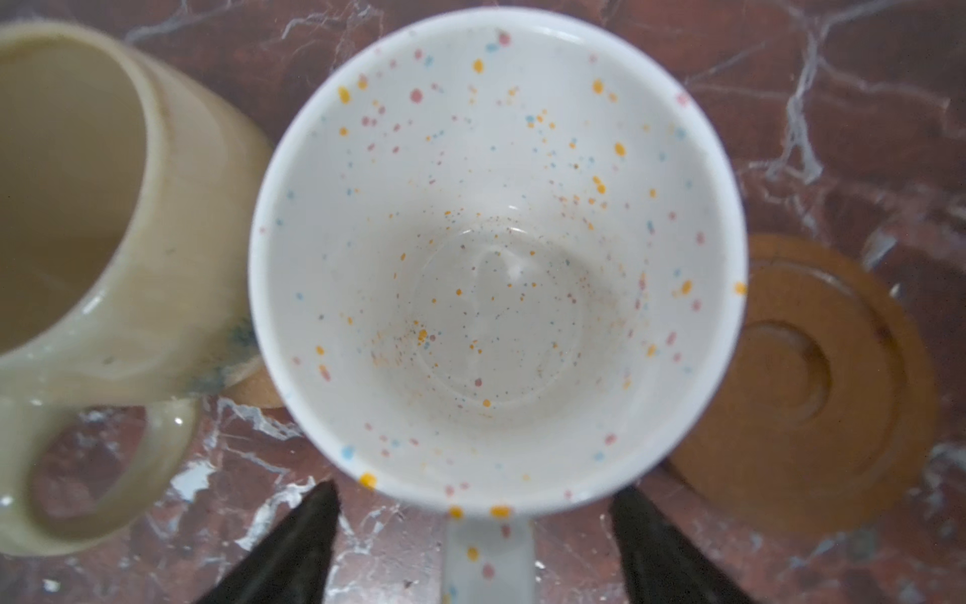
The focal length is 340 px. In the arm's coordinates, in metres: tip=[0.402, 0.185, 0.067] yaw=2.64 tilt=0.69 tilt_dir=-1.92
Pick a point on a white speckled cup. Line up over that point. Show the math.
White speckled cup: at (496, 260)
Going straight down, the gripper lands at: (466, 499)
Offset right in the picture ≈ 0.008 m
Offset up in the picture ≈ 0.077 m
Picture right, in the arm's axes = (cos(yaw), sin(yaw)) = (cos(2.64), sin(2.64)) = (-0.877, 0.481)
Picture up, in the arm's axes = (-sin(yaw), cos(yaw)) = (-0.481, -0.877)
Move = offset right × picture right + offset up × picture up = 0.008 × (-0.877, 0.481) + 0.077 × (-0.481, -0.877) = (-0.044, -0.064) m
Goal = tip + move = (0.402, 0.185) + (-0.044, -0.064) = (0.358, 0.121) m
Distance to move = √((-0.044)² + (-0.064)²) = 0.078 m
Lined up before the move (within 0.02 m)? 0.078 ≥ 0.02, so no
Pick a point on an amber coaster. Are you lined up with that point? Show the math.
Amber coaster: at (816, 377)
Going straight down, the gripper lands at: (466, 499)
Offset right in the picture ≈ 0.137 m
Offset up in the picture ≈ 0.032 m
Picture right, in the arm's axes = (cos(yaw), sin(yaw)) = (cos(2.64), sin(2.64)) = (-0.877, 0.481)
Picture up, in the arm's axes = (-sin(yaw), cos(yaw)) = (-0.481, -0.877)
Move = offset right × picture right + offset up × picture up = 0.137 × (-0.877, 0.481) + 0.032 × (-0.481, -0.877) = (-0.136, 0.038) m
Goal = tip + move = (0.402, 0.185) + (-0.136, 0.038) = (0.266, 0.223) m
Distance to move = √((-0.136)² + 0.038²) = 0.141 m
Lined up (within 0.02 m)? 0.141 ≥ 0.02, so no
